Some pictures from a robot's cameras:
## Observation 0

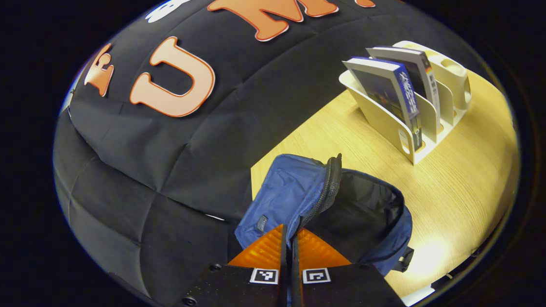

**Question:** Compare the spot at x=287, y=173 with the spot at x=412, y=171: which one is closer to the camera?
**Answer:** spot at x=412, y=171

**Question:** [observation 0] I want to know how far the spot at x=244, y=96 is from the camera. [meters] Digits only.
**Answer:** 0.508

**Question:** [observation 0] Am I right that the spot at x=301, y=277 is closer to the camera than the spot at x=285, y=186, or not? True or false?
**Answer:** true

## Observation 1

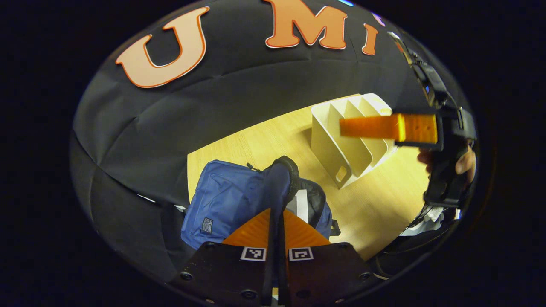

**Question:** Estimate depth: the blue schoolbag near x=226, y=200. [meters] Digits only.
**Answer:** 0.334

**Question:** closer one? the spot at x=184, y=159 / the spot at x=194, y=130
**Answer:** spot at x=194, y=130

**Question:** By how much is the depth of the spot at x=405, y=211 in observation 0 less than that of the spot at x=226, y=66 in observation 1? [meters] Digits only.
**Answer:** 0.126

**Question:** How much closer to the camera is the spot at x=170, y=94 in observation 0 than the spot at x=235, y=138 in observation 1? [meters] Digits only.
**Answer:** 0.188

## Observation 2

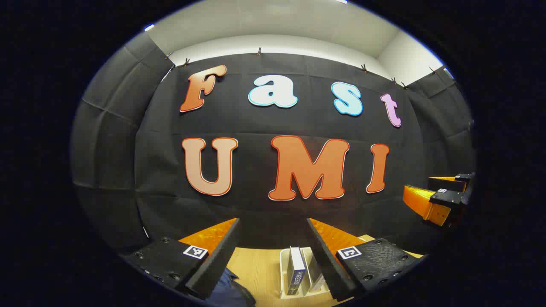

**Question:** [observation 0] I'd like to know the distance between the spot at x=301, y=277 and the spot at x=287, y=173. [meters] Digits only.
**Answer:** 0.355

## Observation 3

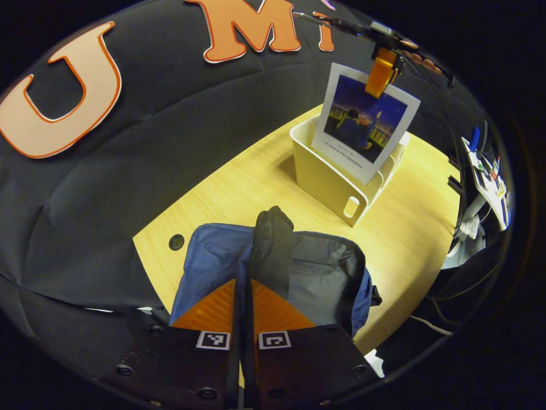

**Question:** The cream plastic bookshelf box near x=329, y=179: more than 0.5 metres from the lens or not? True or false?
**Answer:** false

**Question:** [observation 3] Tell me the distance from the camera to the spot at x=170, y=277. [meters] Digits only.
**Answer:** 0.406

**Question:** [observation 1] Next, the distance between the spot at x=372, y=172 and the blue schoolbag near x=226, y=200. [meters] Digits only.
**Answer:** 0.507

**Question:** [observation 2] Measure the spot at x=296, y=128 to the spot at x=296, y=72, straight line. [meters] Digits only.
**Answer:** 0.375

